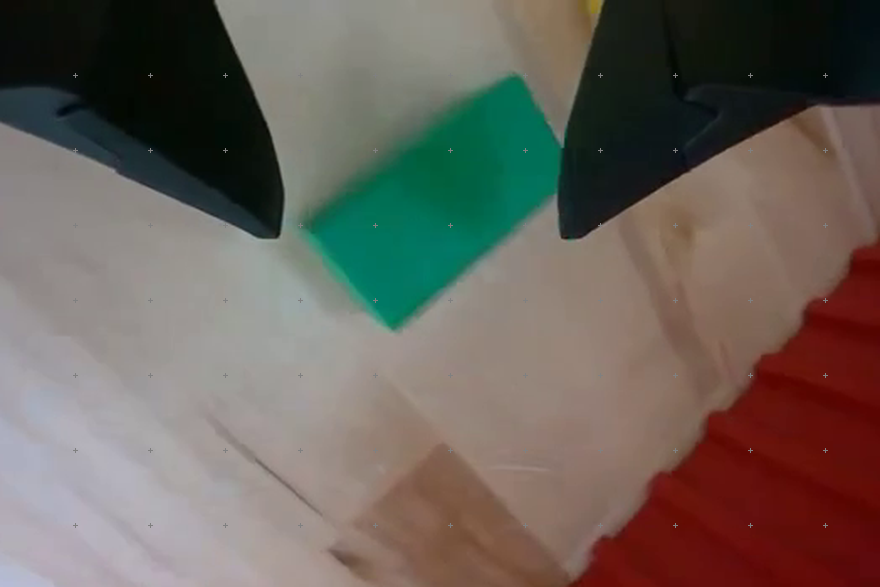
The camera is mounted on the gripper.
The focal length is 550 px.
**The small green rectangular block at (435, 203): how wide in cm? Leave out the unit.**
3.1

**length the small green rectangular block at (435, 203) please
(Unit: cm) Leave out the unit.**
6.2

